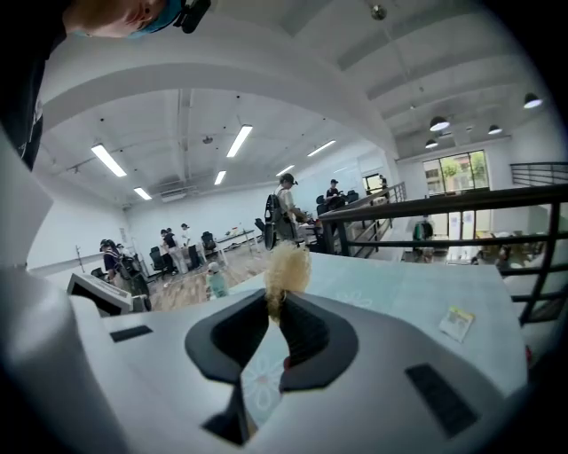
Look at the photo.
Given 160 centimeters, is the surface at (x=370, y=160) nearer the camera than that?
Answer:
Nope.
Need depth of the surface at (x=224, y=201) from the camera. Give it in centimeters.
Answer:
I'd estimate 519.2 centimeters.
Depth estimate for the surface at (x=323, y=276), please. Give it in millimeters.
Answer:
Roughly 635 millimeters from the viewpoint.
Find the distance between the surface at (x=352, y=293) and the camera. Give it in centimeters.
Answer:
Roughly 44.4 centimeters from the viewpoint.
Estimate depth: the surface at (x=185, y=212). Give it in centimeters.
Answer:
That's 459.6 centimeters.
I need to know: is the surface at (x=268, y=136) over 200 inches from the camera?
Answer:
Nope.
